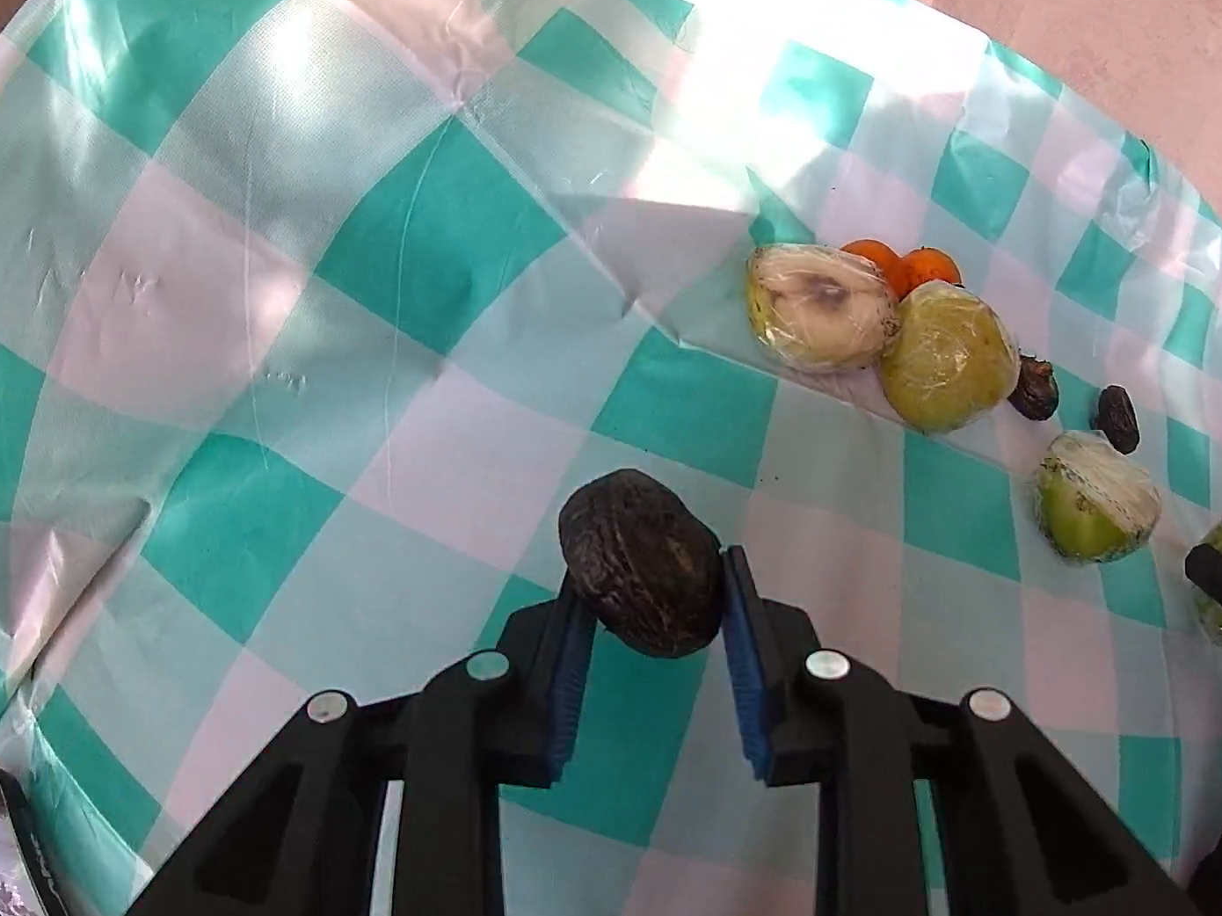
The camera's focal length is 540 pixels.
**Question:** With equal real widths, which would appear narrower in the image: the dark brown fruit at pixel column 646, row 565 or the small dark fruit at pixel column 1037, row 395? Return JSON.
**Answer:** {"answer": "the small dark fruit"}

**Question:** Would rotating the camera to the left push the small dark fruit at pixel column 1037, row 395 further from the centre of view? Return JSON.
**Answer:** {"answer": "yes"}

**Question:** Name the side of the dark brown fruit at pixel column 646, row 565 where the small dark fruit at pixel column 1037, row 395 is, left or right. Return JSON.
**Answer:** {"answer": "right"}

